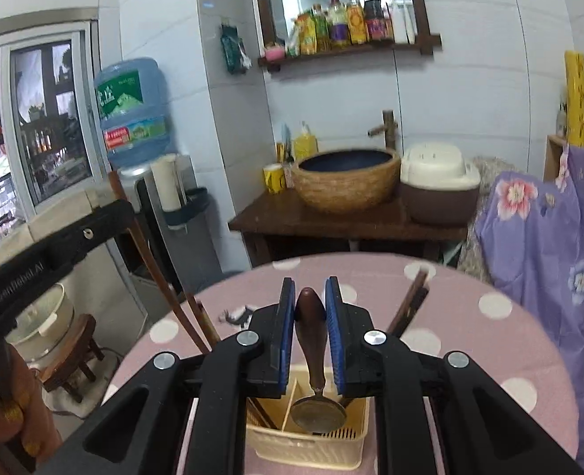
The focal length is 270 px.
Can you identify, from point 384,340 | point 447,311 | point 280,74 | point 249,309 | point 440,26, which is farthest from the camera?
point 280,74

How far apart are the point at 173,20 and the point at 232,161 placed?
0.62 m

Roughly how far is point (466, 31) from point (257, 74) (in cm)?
92.1

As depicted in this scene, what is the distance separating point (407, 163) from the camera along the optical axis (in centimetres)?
65.5

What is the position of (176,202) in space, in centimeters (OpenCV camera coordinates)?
(-37.7, -10.9, 83.3)

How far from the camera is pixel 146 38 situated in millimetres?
777

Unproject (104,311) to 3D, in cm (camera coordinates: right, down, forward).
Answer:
(-81.4, 33.4, 94.8)

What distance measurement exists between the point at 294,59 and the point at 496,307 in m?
1.09

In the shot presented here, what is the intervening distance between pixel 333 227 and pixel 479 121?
765mm

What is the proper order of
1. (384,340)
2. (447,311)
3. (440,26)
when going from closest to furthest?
(384,340) < (447,311) < (440,26)

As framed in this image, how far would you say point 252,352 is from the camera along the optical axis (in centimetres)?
7.6

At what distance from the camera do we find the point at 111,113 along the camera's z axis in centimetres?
70.9

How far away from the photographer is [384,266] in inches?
23.13

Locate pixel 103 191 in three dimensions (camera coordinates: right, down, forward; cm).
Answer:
(-72.2, -15.6, 85.0)

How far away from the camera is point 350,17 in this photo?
2.510ft

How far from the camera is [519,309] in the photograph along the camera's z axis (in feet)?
1.20

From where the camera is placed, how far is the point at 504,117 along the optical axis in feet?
2.55

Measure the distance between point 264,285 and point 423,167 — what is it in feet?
1.57

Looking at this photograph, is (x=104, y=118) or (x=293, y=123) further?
(x=293, y=123)

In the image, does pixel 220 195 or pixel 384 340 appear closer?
pixel 384 340

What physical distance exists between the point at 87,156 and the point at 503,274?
1.52m

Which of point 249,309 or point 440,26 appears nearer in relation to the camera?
point 249,309

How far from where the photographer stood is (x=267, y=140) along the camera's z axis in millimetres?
1178
